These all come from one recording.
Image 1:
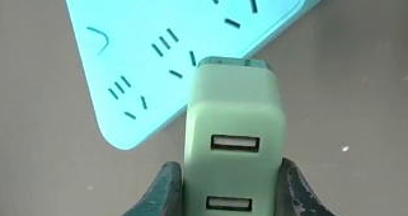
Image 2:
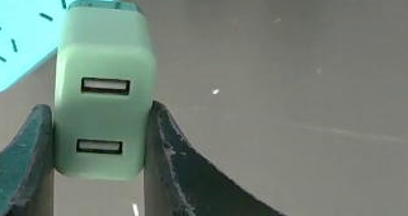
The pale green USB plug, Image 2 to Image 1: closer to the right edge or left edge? Right edge.
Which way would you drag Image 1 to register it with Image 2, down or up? Up.
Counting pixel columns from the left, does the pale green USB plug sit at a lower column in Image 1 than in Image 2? No.
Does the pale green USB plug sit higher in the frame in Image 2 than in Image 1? Yes.
